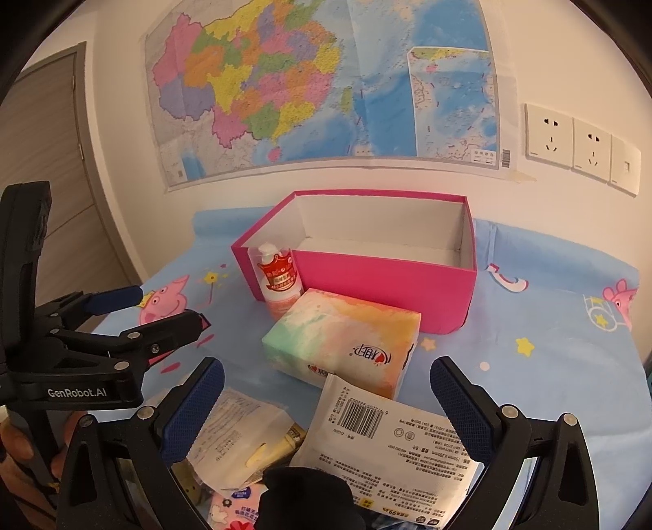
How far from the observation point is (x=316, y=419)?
15.4 centimetres

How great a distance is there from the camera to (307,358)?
20.2 centimetres

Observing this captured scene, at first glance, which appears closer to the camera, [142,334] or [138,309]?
[142,334]

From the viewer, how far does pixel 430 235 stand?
362 millimetres

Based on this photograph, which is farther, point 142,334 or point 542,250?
point 542,250

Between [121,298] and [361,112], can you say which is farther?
[361,112]

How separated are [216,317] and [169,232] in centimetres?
72.3

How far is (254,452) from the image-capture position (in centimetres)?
14.5

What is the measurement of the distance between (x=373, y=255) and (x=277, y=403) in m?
0.261

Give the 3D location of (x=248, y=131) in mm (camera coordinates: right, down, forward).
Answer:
(-165, -324, 431)

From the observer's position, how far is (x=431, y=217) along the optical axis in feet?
1.123

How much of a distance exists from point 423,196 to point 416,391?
10.33 inches

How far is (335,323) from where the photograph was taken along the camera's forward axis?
0.721ft

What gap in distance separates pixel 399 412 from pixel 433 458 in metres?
0.039

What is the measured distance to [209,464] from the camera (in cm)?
12.9

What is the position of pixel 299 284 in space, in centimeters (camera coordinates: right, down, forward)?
(-3.0, -0.3, 26.6)

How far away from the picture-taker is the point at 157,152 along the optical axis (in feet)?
1.951

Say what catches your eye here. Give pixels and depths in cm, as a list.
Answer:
- white barcoded wipes packet (390, 444): 13.0 cm
- white bottle (279, 281): 24.2 cm
- pastel tissue pack (346, 338): 20.5 cm
- open pink box (383, 281): 23.6 cm
